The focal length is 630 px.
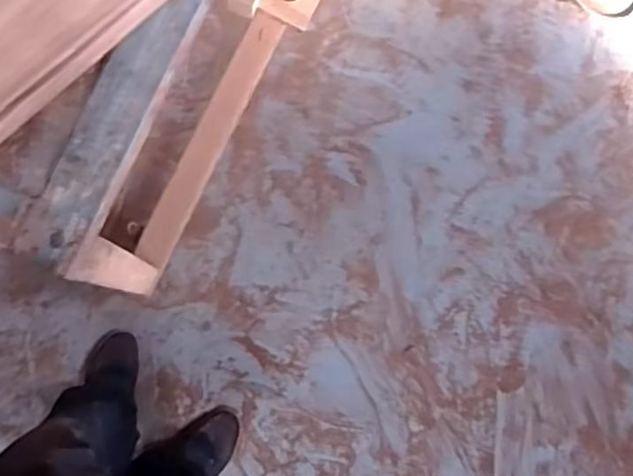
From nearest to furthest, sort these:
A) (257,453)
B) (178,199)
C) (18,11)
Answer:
(18,11)
(178,199)
(257,453)

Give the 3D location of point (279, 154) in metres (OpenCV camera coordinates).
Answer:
(-0.081, -0.166, 1.339)

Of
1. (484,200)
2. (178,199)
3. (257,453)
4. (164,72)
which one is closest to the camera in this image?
(164,72)

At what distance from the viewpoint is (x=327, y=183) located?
4.441 feet

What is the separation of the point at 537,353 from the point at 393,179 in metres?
0.480

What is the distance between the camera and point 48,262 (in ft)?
1.835

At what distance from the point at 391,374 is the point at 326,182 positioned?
0.426m

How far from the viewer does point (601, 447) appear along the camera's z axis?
4.395 feet

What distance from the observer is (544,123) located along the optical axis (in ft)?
4.551

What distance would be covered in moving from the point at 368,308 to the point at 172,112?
0.562m

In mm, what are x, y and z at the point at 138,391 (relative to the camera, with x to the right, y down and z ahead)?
(-360, 312, 1222)

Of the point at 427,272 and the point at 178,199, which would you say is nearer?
the point at 178,199

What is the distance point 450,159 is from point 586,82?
317 millimetres

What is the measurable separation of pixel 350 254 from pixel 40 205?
815 millimetres

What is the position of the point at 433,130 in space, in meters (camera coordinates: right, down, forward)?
(0.240, -0.216, 1.372)

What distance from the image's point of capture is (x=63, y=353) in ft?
4.015

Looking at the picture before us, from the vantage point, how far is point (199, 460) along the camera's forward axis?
3.864ft

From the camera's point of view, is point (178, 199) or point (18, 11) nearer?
point (18, 11)

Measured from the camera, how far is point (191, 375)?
1.237m

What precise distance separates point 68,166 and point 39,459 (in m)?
0.319

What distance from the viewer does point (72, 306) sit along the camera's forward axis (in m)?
1.234

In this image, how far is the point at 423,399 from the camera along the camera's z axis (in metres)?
1.308
